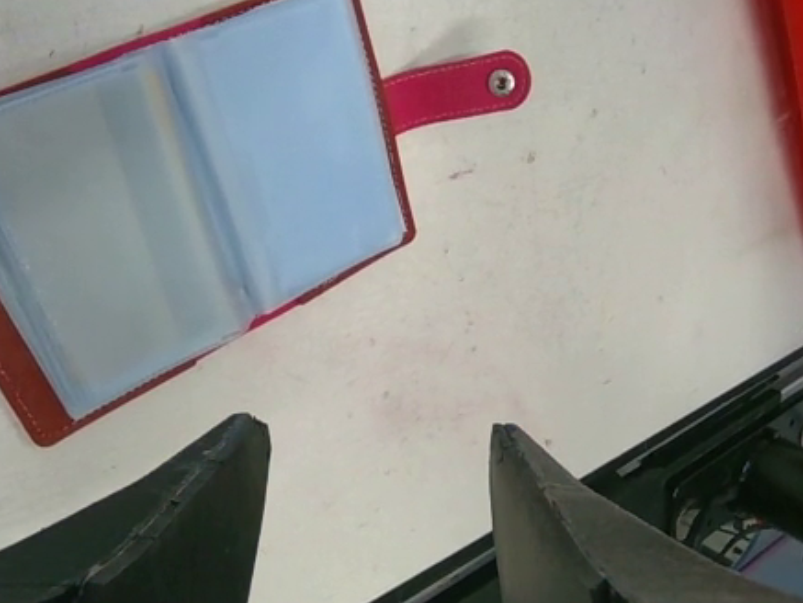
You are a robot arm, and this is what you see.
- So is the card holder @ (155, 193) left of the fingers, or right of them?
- left
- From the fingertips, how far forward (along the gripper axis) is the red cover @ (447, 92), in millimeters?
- 178 millimeters
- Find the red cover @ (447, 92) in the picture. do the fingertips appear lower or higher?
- lower
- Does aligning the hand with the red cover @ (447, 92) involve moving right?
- yep
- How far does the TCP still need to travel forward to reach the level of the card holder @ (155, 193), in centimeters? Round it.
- 11 centimeters
